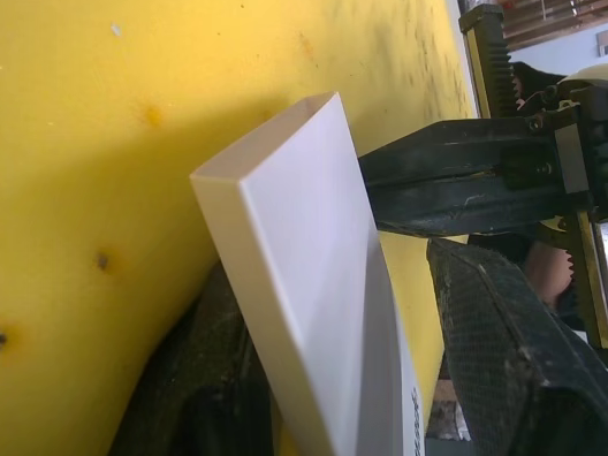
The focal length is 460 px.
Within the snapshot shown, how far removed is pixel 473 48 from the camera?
6.06 inches

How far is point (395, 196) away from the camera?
0.116 meters

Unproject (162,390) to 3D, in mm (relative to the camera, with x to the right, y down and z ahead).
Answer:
(-18, 21, 59)

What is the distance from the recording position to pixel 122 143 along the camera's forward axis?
65 millimetres

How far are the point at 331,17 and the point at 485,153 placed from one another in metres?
0.058

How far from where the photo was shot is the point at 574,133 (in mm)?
118

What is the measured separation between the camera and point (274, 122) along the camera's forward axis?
72mm

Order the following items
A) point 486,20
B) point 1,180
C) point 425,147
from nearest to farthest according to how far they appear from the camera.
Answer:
point 1,180
point 425,147
point 486,20

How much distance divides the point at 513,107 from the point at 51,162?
138 millimetres

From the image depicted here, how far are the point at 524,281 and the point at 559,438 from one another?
0.87 inches

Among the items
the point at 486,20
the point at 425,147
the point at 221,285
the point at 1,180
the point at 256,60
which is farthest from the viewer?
the point at 486,20

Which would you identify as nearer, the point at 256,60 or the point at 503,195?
the point at 256,60

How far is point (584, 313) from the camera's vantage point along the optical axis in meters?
0.131

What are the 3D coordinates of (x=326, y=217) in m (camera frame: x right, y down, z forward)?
(0.003, -0.002, 0.069)

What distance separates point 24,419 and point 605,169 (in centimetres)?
13.3

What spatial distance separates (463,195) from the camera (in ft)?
0.379

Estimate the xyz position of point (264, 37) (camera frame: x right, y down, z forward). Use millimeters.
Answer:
(-9, -41, 97)

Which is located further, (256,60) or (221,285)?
(256,60)

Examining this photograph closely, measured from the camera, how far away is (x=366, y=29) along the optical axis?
154 mm

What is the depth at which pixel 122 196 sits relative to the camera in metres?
0.064

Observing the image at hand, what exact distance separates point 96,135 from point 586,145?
11.6 cm

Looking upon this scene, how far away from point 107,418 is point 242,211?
0.113 feet

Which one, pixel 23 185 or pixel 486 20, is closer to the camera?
pixel 23 185
